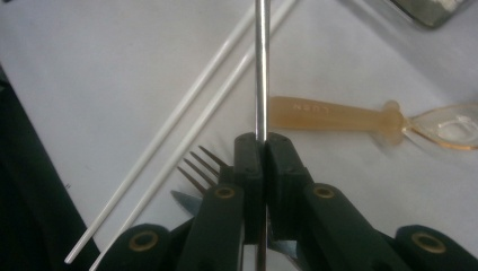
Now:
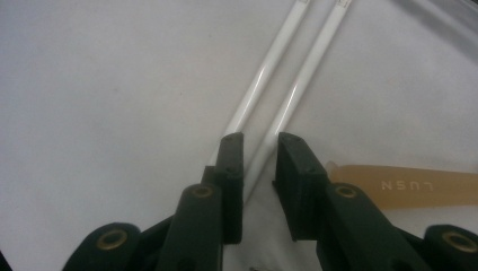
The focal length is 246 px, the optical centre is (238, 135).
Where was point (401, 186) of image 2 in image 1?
[307, 108]
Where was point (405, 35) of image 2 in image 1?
[338, 19]
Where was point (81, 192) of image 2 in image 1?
[97, 107]
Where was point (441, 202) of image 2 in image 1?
[334, 123]
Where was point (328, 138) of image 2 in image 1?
[271, 84]
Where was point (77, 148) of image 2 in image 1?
[98, 79]
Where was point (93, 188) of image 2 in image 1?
[105, 105]
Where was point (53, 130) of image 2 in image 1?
[84, 66]
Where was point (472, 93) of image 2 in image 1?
[379, 61]
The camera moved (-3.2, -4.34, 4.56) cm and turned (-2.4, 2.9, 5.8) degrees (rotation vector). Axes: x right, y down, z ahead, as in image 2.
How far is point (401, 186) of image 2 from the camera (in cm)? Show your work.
Match in image 1: (307, 108)
Lens distortion: small
With the camera's turn undone = (307, 108) rotated by (2.4, -2.9, -5.8) degrees = (291, 92)
Disparity in x = 291 − 401 = -110 px
Pixels from centre = 291 − 238 = 53 px
Depth = (focal length × move right − pixels from centre × move ahead) ÷ disparity = (246 × (-3.2) − 53 × 4.56) ÷ (-110) = (-787.2 − 241.68) ÷ (-110) = -1028.88 ÷ (-110) = 9.4 cm
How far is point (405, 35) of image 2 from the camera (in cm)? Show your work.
Match in image 1: (338, 19)
Lens distortion: small
With the camera's turn undone = (338, 19) rotated by (2.4, -2.9, -5.8) degrees = (313, -1)
Disparity in x = 313 − 405 = -92 px
Pixels from centre = 313 − 238 = 75 px
Depth = (focal length × move right − pixels from centre × move ahead) ÷ disparity = (246 × (-3.2) − 75 × 4.56) ÷ (-92) = (-787.2 − 342) ÷ (-92) = -1129.2 ÷ (-92) = 12.3 cm
